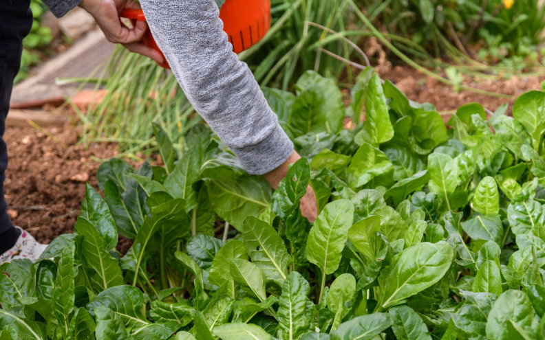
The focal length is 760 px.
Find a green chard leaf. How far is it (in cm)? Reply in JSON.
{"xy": [329, 235], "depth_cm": 125.5}
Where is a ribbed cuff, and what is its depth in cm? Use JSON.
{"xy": [265, 153], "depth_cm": 135.7}
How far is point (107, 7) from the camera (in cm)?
148.1
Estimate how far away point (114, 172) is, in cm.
160.4
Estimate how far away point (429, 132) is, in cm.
158.3
